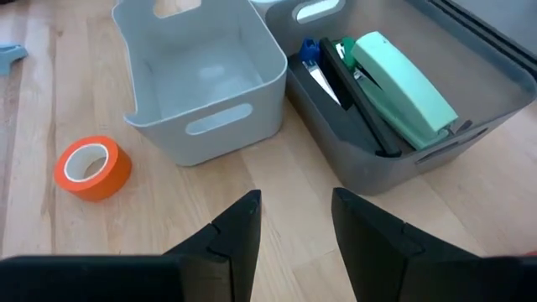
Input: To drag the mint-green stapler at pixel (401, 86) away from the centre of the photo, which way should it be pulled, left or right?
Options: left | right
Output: right
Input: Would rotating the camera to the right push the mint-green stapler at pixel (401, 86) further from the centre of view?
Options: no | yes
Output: no
